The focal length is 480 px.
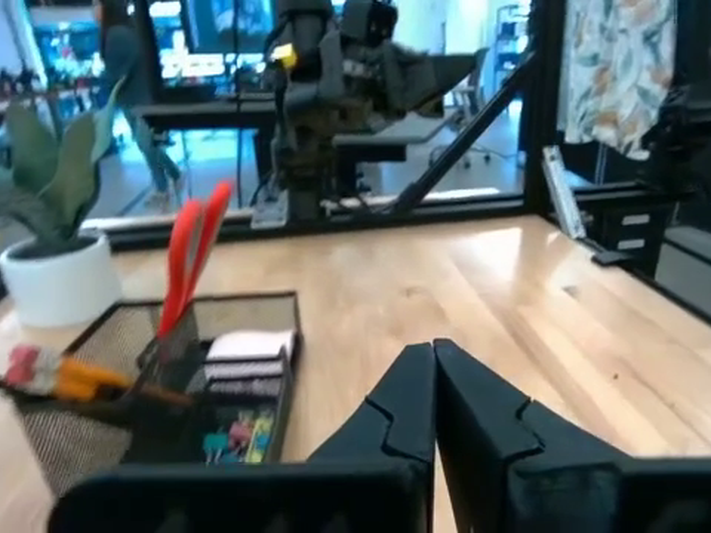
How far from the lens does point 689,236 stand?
317.0 cm

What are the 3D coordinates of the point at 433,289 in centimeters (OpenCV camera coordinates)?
(8.8, 2.6, 53.5)

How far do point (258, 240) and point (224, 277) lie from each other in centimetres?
12.9

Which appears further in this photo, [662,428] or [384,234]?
[384,234]

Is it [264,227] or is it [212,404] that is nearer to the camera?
[212,404]

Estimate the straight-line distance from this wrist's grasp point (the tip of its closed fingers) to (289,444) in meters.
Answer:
0.257

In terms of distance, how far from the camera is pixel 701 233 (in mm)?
3149

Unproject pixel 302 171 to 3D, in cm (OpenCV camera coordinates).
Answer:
(-7.6, -13.9, 70.7)

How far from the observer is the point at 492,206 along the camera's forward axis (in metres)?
0.749

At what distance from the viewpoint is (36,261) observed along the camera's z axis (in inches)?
20.28

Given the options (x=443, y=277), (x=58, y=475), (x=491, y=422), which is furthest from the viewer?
(x=443, y=277)

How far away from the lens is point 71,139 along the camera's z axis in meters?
0.440

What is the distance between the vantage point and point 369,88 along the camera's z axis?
42.9 cm

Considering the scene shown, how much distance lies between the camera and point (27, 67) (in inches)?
167.72

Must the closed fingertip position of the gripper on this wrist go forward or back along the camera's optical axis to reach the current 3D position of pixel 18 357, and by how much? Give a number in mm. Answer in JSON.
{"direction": "forward", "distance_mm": 75}

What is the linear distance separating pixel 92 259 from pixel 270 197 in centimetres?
36.5

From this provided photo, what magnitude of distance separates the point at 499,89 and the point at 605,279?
12.29 inches

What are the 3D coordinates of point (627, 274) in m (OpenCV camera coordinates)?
(0.316, 0.009, 0.538)

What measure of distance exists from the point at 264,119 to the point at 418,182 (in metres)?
0.624

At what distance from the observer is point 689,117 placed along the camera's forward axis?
0.703 m

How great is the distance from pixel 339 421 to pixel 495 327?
185 mm

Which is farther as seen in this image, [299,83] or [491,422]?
[299,83]

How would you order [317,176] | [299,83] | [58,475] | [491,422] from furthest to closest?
[317,176]
[299,83]
[58,475]
[491,422]

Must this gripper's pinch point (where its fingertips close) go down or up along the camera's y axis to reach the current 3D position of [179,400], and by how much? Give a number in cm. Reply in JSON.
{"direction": "down", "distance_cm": 6.2}

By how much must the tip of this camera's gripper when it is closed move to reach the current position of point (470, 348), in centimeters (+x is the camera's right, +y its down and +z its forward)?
(8.7, 5.3, 31.5)

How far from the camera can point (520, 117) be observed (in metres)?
0.722

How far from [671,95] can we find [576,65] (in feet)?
11.536
